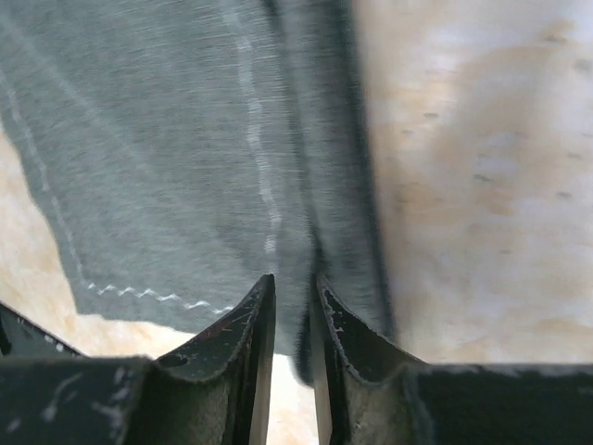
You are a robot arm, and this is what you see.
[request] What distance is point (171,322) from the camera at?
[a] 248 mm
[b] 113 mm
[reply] a
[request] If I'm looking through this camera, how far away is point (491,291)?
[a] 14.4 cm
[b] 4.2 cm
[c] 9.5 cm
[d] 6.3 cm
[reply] a
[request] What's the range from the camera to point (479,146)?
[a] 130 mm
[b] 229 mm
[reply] a
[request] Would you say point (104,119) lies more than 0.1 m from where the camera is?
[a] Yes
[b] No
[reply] a
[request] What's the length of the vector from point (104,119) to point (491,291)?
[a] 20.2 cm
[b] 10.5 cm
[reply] a
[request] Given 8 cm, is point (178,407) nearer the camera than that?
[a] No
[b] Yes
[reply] b
